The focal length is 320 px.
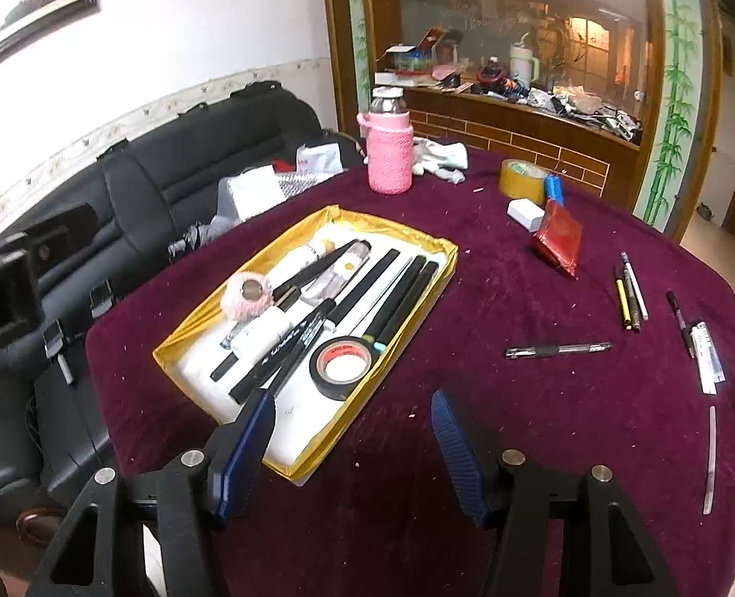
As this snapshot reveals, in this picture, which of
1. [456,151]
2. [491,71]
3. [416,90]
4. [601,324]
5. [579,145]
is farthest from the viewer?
[416,90]

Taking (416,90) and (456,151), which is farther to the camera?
(416,90)

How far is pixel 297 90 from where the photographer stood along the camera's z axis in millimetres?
1473

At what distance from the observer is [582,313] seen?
326 mm

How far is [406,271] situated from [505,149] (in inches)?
40.30

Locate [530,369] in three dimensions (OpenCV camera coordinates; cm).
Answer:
(15.8, 6.7, 27.8)

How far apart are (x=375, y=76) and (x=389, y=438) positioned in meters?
1.528

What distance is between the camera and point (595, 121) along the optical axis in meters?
0.809

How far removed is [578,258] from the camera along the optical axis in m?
0.403

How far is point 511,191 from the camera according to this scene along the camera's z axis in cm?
52.7

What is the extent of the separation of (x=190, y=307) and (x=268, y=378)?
16.3 centimetres

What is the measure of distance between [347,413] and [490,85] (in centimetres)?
131.5

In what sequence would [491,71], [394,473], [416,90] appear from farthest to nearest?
[416,90], [491,71], [394,473]

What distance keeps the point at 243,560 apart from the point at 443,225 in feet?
1.523

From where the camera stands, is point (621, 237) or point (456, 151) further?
point (456, 151)

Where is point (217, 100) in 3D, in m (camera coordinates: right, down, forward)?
(-0.681, -0.929, 1.171)

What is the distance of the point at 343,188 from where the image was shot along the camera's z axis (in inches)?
21.89

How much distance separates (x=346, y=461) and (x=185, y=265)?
35.4 cm

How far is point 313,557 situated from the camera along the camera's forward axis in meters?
0.168

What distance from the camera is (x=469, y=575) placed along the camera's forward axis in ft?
0.502

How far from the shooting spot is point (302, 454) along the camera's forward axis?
0.192 meters

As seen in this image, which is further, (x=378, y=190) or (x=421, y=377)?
(x=378, y=190)

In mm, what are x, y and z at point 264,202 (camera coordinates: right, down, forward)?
(-363, -347, 1074)
